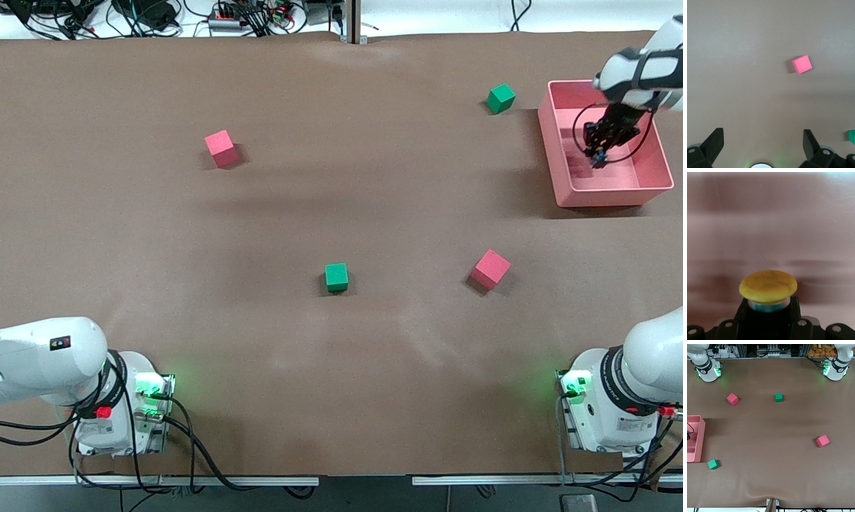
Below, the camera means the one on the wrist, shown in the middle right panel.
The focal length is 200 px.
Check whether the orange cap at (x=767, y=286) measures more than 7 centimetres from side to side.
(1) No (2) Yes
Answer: 1
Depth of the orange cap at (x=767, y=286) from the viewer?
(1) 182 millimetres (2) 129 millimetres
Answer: 2
